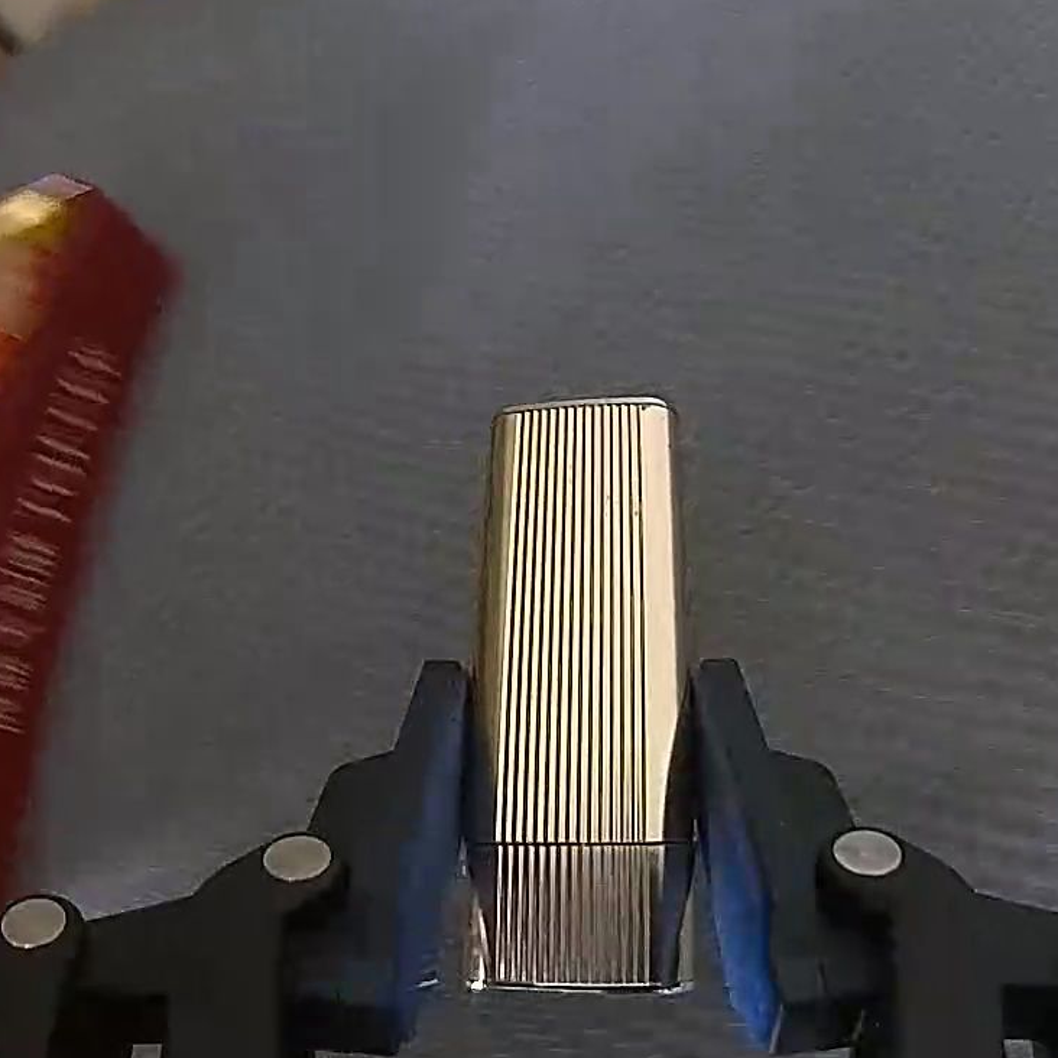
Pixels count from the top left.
How wide is the gold ribbed lighter from the gripper's point of view? (Unit: cm) -> The gold ribbed lighter is roughly 2.6 cm across.
